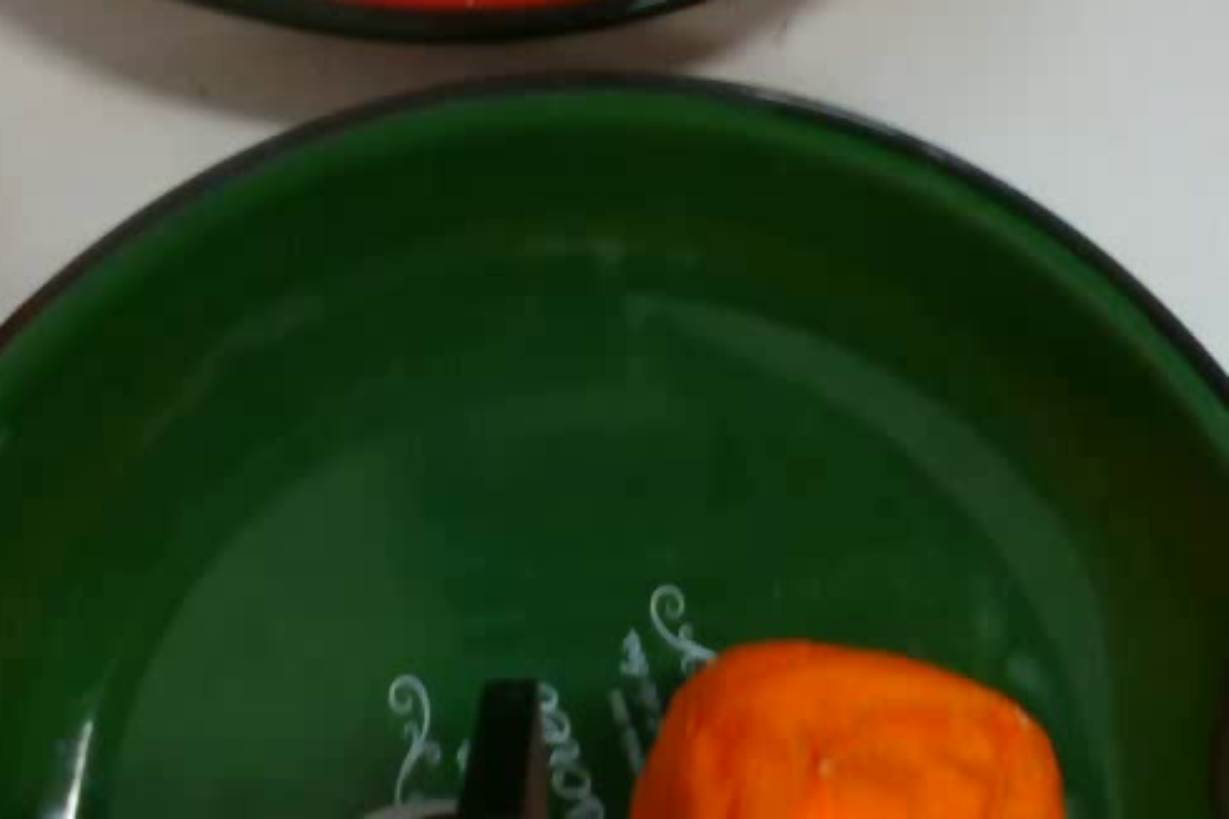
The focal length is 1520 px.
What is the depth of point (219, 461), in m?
0.24
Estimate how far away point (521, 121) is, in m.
0.22
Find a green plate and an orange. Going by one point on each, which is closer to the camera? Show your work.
Green plate: pixel (579, 385), depth ≈ 24.1 cm
Orange: pixel (840, 800), depth ≈ 18.4 cm
Depths: 18.4 < 24.1
Closer: orange
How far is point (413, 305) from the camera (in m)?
0.24
